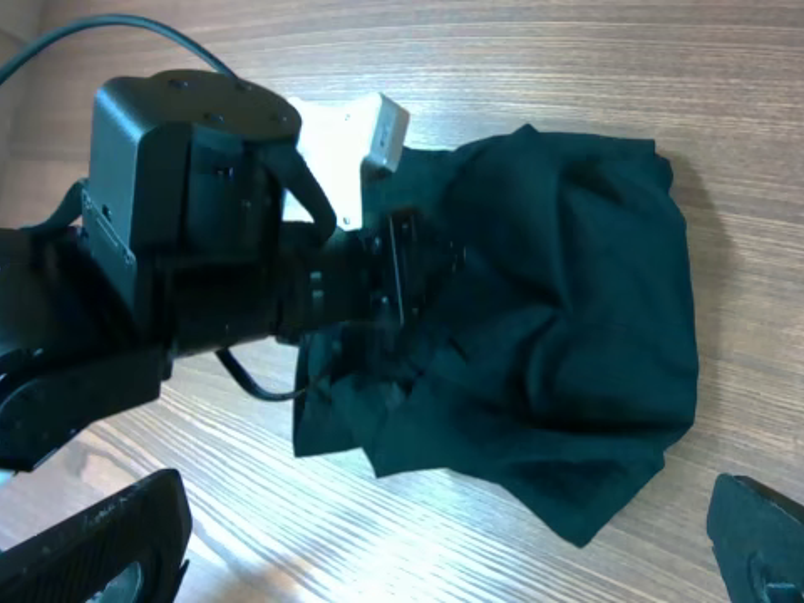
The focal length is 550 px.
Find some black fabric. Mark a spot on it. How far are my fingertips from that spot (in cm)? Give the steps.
Where the fingertips would meet: pixel (458, 499), depth: about 9.5 cm
Black fabric: pixel (530, 394), depth: about 37.4 cm
Forward = object depth - fingertip depth = 37.4 - 9.5 = 27.9 cm
Right of the fingertips: about 4.8 cm
Down from the fingertips: about 3.0 cm
Distance = sqrt(forward^2 + right^2 + down^2) = sqrt(27.9^2 + 4.8^2 + 3.0^2) = 28.5 cm
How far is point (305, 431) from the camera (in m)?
0.44
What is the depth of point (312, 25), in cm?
55.3
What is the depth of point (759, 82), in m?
0.37
